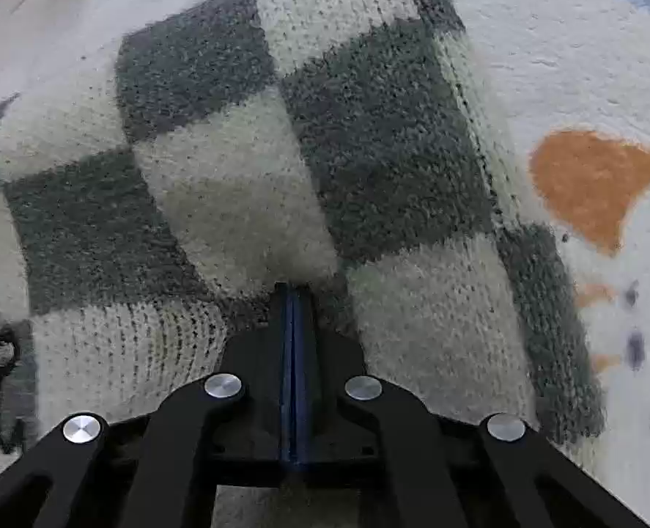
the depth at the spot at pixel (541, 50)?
16.0 cm

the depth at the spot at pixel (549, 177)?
15.0 cm

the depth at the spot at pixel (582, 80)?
15.1 cm

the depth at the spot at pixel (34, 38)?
34.3 cm

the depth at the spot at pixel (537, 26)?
16.2 cm

